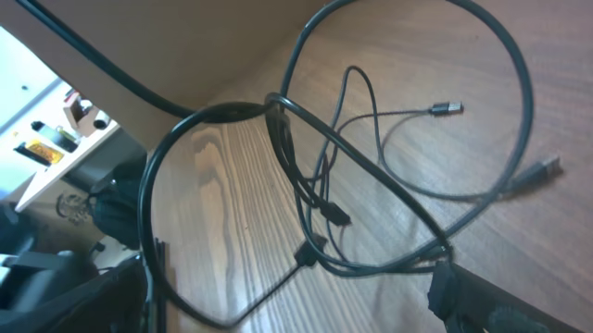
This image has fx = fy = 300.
**What's the z-distance of the spot at pixel <82, 221> from the camera?**
91.1 in.

**What's the distance to the spot at pixel <398, 200> from the camera position?**
Roughly 11.9 in from the viewpoint.

**Estimate the distance from the camera to the spot at pixel <248, 46>.**
The spot at pixel <248, 46> sits about 30.1 in away.

**How far does the camera sit from the spot at pixel <559, 289>?**
The camera is 7.8 in from the spot at pixel <559, 289>.

**Need the closer of the spot at pixel <556, 224> and the spot at pixel <433, 162> to the camera.**
It's the spot at pixel <556, 224>.

**Please report the distance between the lens and the spot at pixel <38, 264>.**
The camera is 11.2 in from the spot at pixel <38, 264>.

